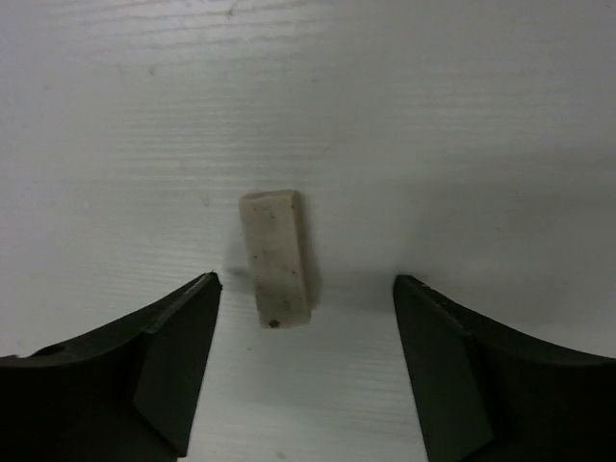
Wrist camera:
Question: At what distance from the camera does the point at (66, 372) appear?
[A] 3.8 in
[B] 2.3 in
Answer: B

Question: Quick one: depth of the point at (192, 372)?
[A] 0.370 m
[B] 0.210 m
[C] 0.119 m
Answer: C

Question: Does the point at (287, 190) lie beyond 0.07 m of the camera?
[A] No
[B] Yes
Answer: B

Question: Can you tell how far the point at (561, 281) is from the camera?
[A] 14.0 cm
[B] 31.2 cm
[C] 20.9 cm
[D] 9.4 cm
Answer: A

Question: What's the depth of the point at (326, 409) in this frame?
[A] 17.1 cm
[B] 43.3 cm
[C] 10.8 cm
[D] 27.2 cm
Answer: A

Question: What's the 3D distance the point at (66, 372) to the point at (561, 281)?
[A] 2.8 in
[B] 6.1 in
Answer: B

